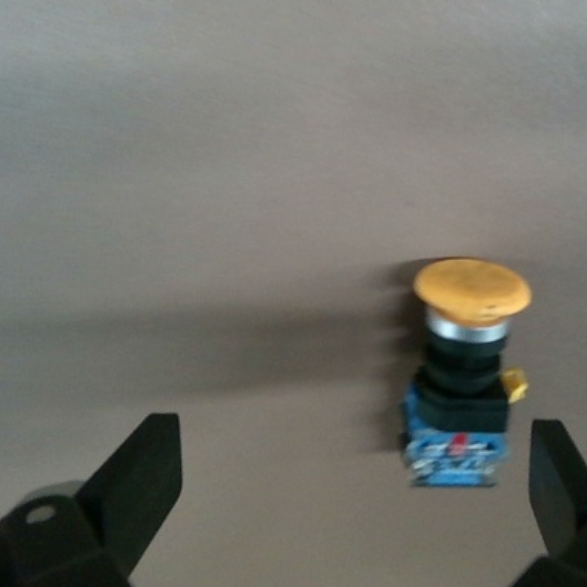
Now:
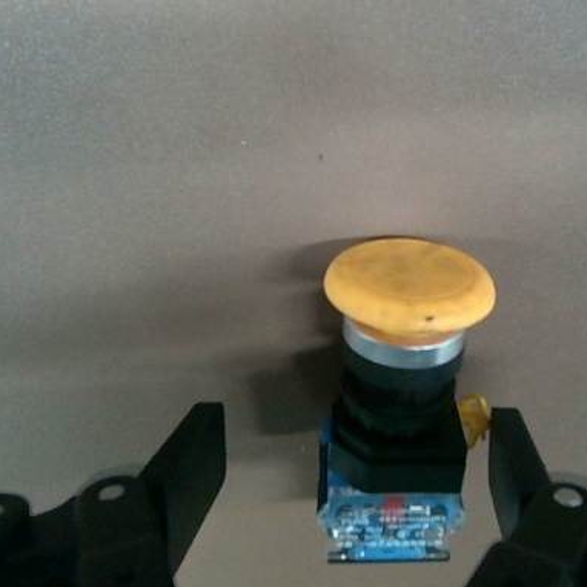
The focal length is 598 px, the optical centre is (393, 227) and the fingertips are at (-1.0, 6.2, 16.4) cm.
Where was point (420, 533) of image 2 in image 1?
[477, 464]
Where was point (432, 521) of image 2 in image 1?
[486, 454]
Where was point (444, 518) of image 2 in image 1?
[494, 452]
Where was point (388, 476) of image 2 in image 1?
[456, 420]
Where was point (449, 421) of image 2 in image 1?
[496, 383]
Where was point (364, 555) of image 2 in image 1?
[438, 480]
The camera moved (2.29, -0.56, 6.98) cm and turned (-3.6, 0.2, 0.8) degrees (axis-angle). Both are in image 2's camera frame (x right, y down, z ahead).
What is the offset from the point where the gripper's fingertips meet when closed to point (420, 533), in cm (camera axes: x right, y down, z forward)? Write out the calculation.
In image 1: (477, 464)
Lens distortion: small
Corrected for the turn = (477, 464) rotated by (3.6, -0.2, -0.8) degrees = (476, 420)
Shift in y = 420 - 533 = -113 px
Pixels from centre = 420 - 227 = 193 px
Depth = (focal length * move down - pixels from centre * move ahead) / shift = (598 * (-0.56) - 193 * 6.98) / (-113) = (-334.88 - 1347.14) / (-113) = -1682.02 / (-113) = 14.9 cm
Right of the camera = (x - centre x) * depth / focal length = (420 - 393) * 14.9 / 598 = 0.7 cm
Down from the camera = (y - centre y) * depth / focal length = (533 - 227) * 14.9 / 598 = 7.6 cm
From the fingertips = (right, down, depth) - fingertips = (0.7, 7.6, 14.9) - (-1.0, 6.2, 16.4) = (1.7, 1.4, -1.5) cm
Between the fingers? maybe
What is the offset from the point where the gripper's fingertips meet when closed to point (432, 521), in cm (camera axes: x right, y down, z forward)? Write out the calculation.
In image 1: (486, 454)
Lens distortion: small
Corrected for the turn = (486, 454) rotated by (3.6, -0.2, -0.8) degrees = (485, 411)
Shift in y = 411 - 521 = -110 px
Pixels from centre = 411 - 227 = 184 px
Depth = (focal length * move down - pixels from centre * move ahead) / shift = (598 * (-0.56) - 184 * 6.98) / (-110) = (-334.88 - 1284.32) / (-110) = -1619.2 / (-110) = 14.7 cm
Right of the camera = (x - centre x) * depth / focal length = (432 - 393) * 14.7 / 598 = 1.0 cm
Down from the camera = (y - centre y) * depth / focal length = (521 - 227) * 14.7 / 598 = 7.2 cm
From the fingertips = (right, down, depth) - fingertips = (1.0, 7.2, 14.7) - (-1.0, 6.2, 16.4) = (2.0, 1.0, -1.7) cm
Between the fingers? yes
